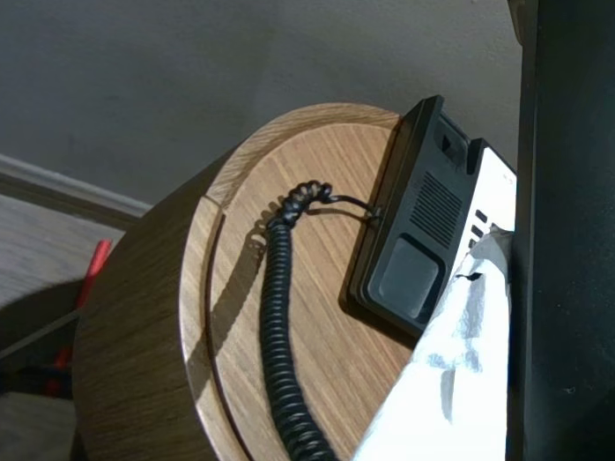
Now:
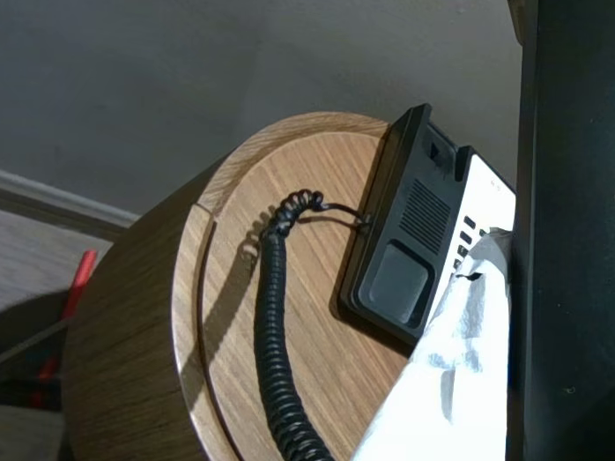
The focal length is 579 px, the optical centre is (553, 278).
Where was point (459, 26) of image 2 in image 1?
[472, 16]
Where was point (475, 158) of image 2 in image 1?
[487, 151]
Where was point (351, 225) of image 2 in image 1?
[362, 218]
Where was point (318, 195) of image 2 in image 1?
[327, 186]
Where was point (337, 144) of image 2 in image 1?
[348, 135]
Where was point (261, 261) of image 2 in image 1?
[268, 251]
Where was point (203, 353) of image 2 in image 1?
[211, 346]
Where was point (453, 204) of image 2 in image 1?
[464, 198]
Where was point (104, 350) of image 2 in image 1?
[113, 342]
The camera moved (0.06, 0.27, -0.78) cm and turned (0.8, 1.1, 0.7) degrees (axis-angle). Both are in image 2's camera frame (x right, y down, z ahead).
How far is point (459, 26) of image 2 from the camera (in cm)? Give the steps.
Same point in image 1: (472, 16)
Lens distortion: small
Without the rotation = (472, 16) rotated by (-0.8, -1.1, -0.7) degrees = (458, 26)
Shift in x = 458 - 459 = -1 px, too small to triangulate
Depth by eye ~ 54.3 cm
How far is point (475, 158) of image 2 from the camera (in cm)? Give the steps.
Same point in image 1: (487, 151)
Lens distortion: small
Without the rotation = (487, 151) rotated by (-0.8, -1.1, -0.7) degrees = (474, 160)
Shift in y = 160 - 158 = 2 px, too small to triangulate
Depth by eye ~ 54.7 cm
